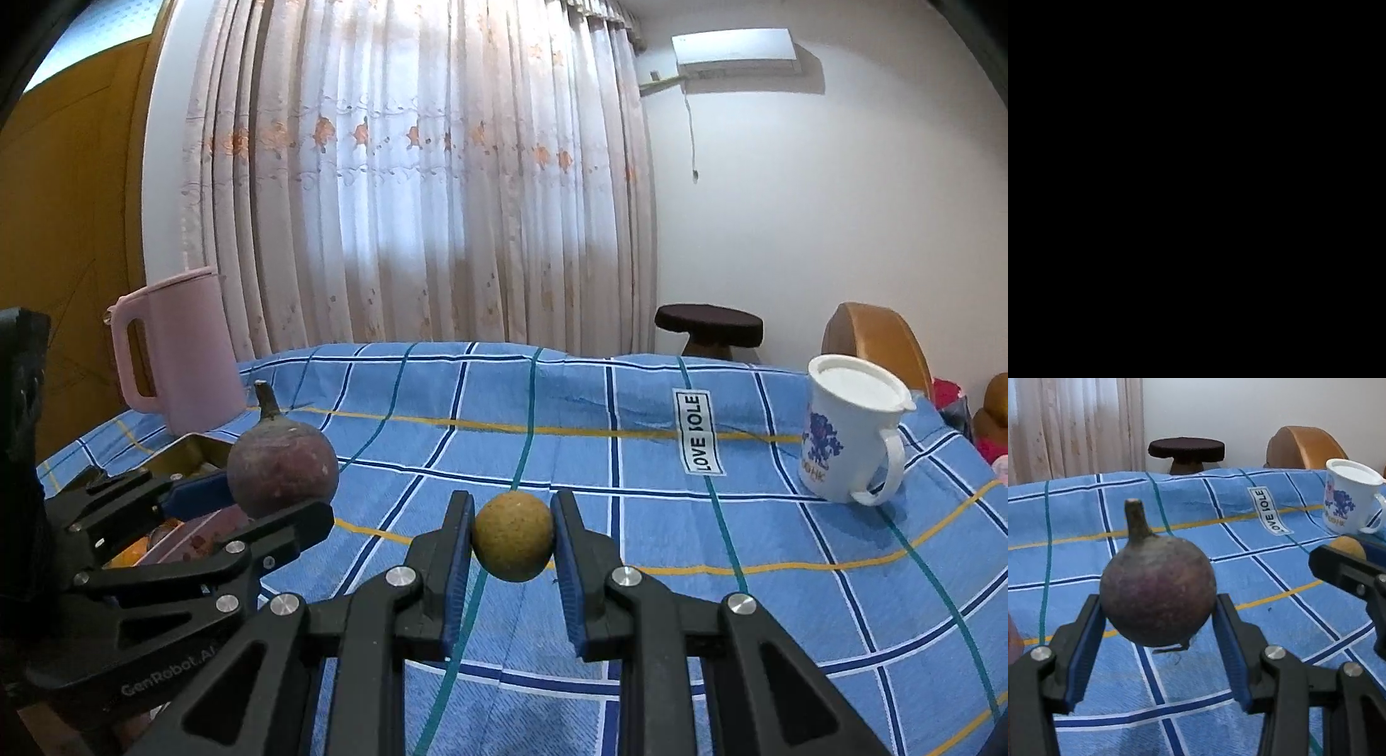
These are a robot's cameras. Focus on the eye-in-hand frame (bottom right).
1. How broad is the dark purple mangosteen at <1160, 599>, in millimeters? No need to be exact.
44 mm
